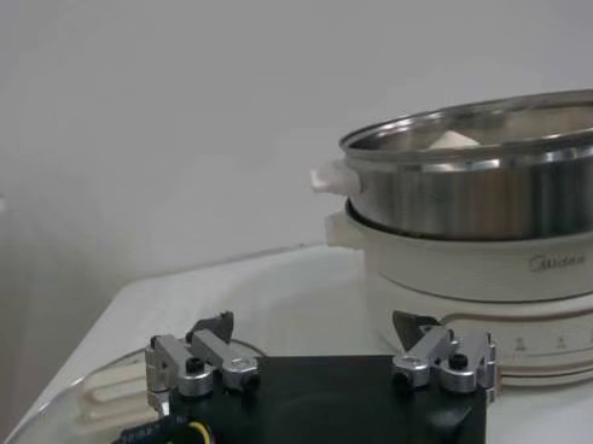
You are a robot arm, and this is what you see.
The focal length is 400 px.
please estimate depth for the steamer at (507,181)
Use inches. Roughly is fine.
11in.
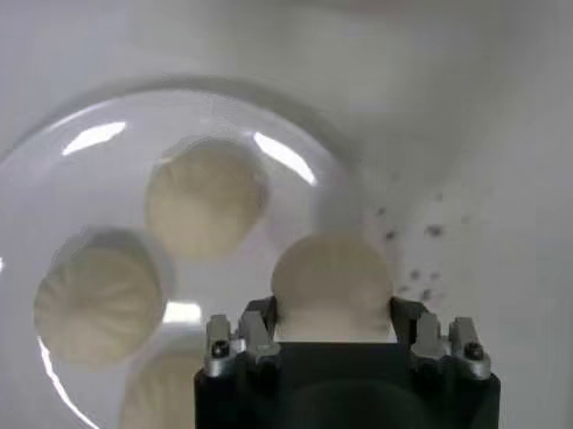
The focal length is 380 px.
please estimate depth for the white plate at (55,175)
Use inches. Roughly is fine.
13in.
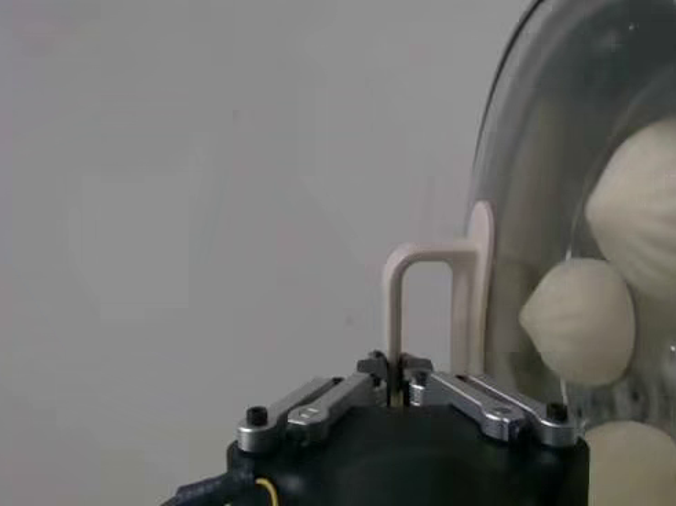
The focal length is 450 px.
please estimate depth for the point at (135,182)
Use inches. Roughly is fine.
21in.
